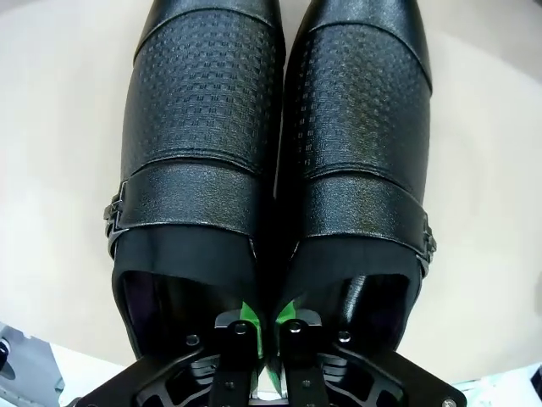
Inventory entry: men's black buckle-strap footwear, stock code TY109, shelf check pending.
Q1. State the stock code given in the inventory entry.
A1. The stock code in the entry is TY109.

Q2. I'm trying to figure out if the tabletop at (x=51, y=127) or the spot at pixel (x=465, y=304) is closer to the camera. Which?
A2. The tabletop at (x=51, y=127).

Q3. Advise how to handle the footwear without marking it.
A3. Grip it gently and avoid scratching the finish.

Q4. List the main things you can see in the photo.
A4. A pair of black shoes with buckled straps, a pale surface beneath them, and a black gripper with green parts at its tips.

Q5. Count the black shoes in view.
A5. Two shoes.

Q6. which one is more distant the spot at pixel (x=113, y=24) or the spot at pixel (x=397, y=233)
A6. The spot at pixel (x=113, y=24).

